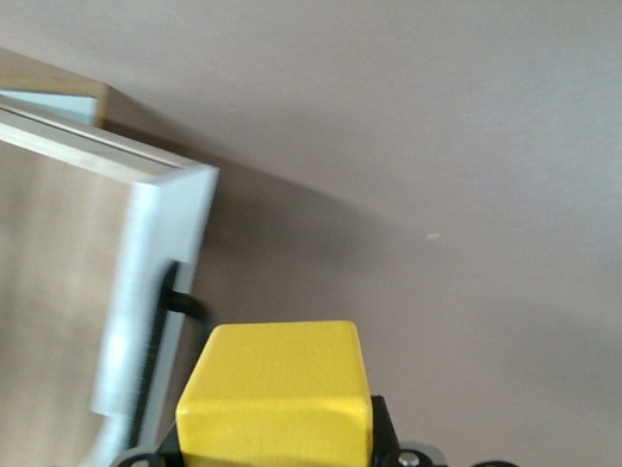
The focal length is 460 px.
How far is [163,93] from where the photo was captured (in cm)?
39.9

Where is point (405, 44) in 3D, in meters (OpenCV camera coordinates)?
(0.072, -0.143, 0.354)

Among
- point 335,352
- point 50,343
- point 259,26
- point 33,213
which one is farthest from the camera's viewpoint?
point 259,26

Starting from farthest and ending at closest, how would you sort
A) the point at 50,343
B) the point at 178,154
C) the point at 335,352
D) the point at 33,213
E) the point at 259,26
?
the point at 178,154 > the point at 259,26 > the point at 50,343 > the point at 33,213 > the point at 335,352

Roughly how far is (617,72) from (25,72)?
0.428 metres

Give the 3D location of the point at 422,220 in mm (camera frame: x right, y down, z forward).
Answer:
(92, -10, 381)

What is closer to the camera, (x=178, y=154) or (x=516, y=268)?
(x=516, y=268)

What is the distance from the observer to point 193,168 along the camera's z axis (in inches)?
10.42

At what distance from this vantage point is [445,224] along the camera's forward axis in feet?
1.239

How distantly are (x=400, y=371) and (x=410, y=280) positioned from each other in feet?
0.288

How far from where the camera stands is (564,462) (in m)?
0.403

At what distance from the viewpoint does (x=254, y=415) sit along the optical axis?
10.9 cm

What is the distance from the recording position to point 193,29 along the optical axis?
0.382 meters

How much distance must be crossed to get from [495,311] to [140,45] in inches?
14.75

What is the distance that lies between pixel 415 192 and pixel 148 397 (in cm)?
24.8

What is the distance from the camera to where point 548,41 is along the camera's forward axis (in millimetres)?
333

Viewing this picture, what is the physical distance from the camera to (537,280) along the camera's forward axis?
1.222ft

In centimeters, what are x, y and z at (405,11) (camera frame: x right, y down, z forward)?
(7.1, -16.6, 34.8)

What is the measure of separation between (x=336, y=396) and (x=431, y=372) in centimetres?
32.8

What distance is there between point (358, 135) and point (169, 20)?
0.595 ft

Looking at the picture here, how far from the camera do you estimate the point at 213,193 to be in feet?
1.354

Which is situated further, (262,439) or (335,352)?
(335,352)

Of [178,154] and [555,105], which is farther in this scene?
[178,154]
